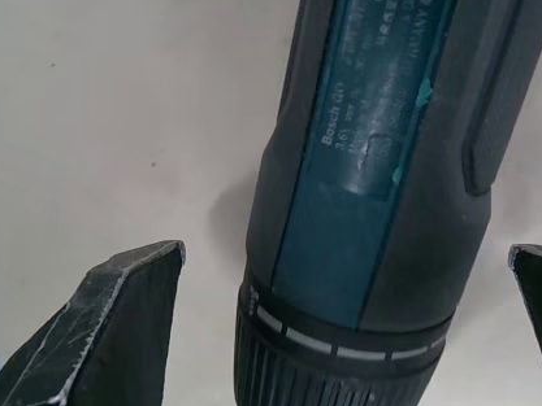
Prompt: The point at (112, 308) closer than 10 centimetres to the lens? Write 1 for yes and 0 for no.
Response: 1

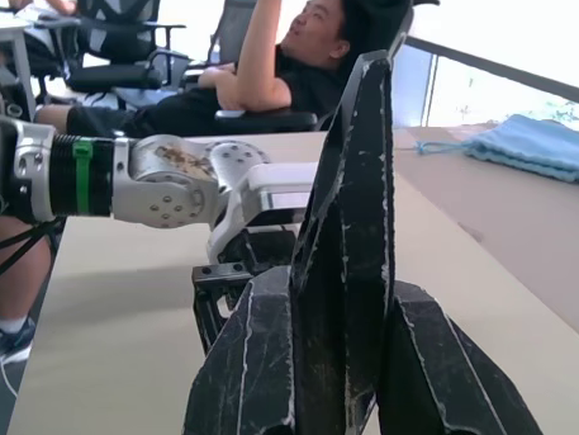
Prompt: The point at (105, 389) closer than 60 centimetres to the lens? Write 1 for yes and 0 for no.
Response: 1

